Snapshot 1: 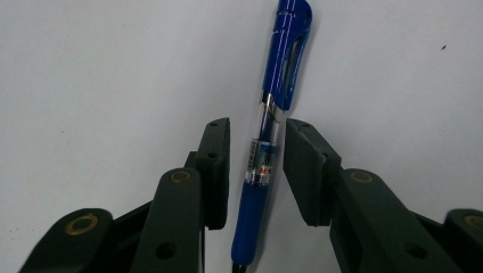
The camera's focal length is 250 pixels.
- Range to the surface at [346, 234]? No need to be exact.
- 0.07 m
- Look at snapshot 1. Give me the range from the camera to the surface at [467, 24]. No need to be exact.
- 0.09 m
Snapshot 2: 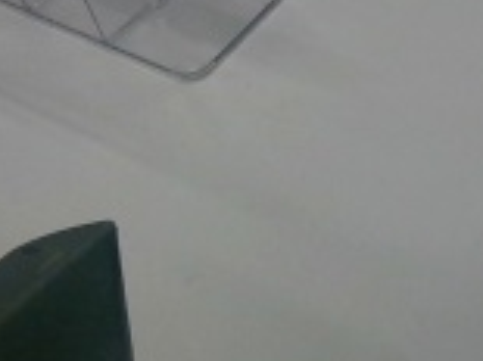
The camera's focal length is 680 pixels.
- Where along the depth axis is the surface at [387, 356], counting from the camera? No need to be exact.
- 0.17 m
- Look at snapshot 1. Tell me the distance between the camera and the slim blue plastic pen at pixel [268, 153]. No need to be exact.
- 0.11 m
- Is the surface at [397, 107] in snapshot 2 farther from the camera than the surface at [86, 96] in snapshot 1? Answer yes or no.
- Yes
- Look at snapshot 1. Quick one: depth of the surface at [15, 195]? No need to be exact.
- 0.17 m
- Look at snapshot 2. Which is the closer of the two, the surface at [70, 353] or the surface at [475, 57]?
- The surface at [70, 353]
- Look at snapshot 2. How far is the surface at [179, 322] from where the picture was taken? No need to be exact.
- 0.19 m
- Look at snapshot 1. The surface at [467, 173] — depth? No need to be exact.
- 0.09 m
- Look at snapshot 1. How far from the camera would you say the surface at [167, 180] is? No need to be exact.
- 0.07 m
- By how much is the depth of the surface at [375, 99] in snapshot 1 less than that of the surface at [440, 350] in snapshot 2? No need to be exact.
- 0.07 m
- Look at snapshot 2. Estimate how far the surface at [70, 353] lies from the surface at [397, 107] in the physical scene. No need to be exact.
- 0.17 m
